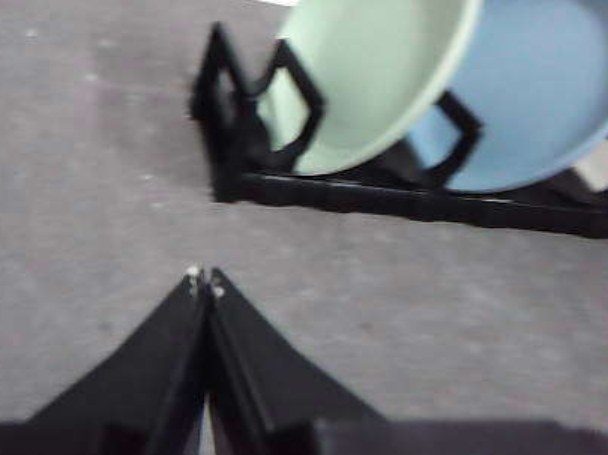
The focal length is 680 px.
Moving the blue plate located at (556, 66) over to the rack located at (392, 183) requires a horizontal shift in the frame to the left.
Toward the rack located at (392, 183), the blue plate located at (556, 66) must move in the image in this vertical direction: down.
